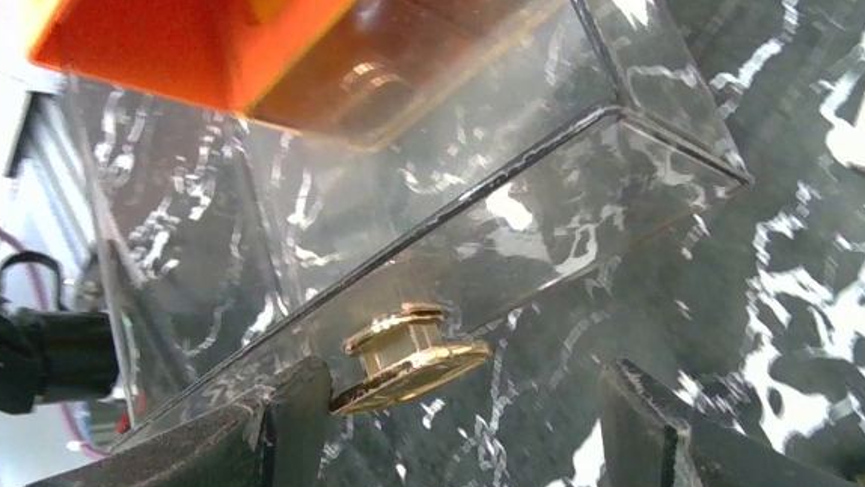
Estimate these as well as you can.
Is the gold knob located at (404, 352) found on the right side of the jaws from the camera's view? True or false?
False
